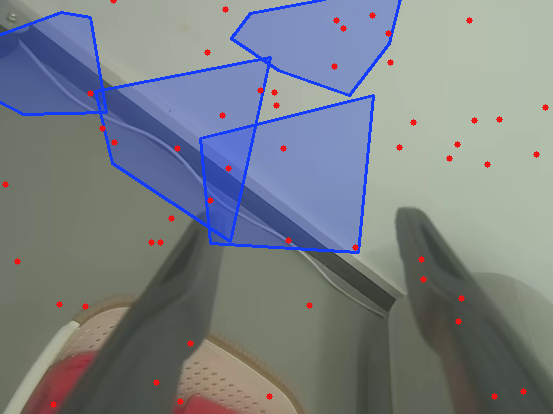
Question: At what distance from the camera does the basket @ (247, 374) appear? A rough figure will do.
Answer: Around 493 mm.

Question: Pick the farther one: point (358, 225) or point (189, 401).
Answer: Point (358, 225).

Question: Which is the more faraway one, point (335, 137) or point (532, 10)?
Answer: Point (335, 137).

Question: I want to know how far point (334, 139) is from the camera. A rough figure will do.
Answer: Around 717 mm.

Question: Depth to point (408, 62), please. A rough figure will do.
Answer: Around 602 mm.

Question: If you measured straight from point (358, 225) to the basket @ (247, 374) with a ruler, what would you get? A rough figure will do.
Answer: Around 426 mm.

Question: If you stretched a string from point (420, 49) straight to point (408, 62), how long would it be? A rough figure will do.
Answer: Around 25 mm.

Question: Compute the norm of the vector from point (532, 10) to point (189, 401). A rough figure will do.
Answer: Around 643 mm.

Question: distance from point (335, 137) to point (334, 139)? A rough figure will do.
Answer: Around 4 mm.

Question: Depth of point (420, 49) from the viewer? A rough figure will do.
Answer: Around 586 mm.

